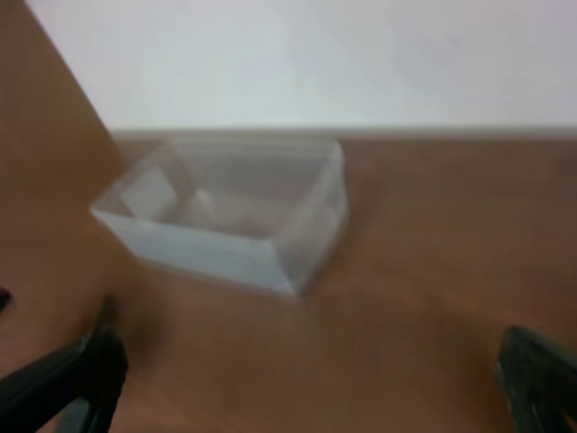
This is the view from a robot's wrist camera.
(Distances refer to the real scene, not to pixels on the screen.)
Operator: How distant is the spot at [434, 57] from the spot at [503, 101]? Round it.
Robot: ~12 cm
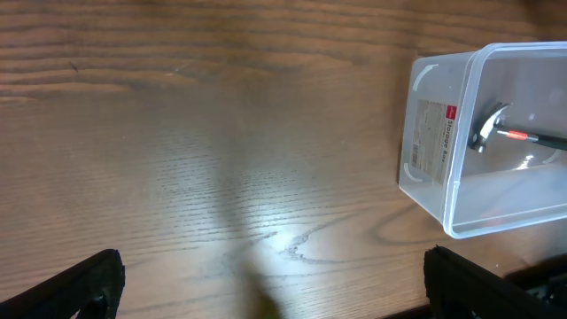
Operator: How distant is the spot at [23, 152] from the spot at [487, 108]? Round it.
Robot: ~52 cm
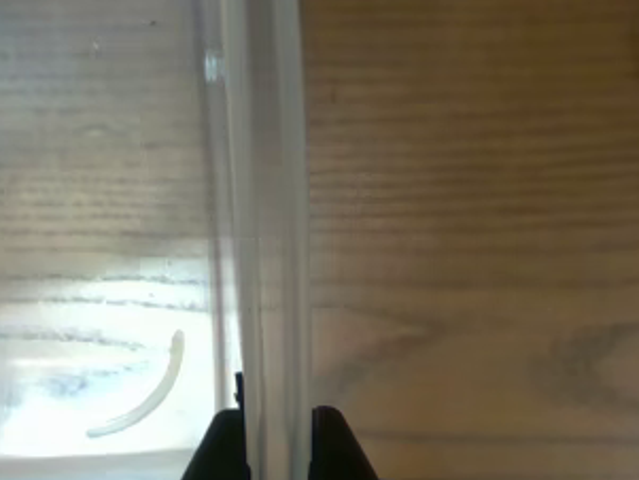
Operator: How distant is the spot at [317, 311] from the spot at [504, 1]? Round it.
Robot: ~11 cm
